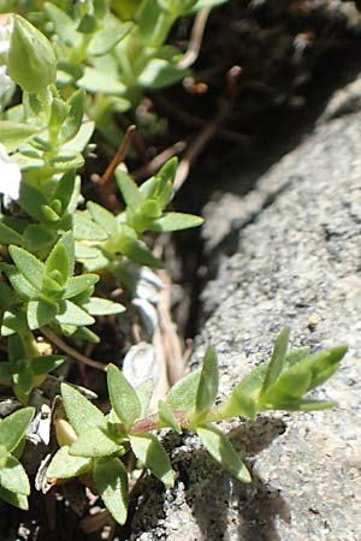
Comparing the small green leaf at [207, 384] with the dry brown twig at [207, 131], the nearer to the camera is the small green leaf.
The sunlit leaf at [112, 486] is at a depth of 0.171 metres.
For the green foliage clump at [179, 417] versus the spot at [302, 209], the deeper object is the spot at [302, 209].
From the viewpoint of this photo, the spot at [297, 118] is 0.237 metres away.
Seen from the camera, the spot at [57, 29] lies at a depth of 0.202 metres.
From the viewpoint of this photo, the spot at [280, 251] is 0.202 metres away.
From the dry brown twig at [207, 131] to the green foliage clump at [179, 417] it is 0.079 metres.
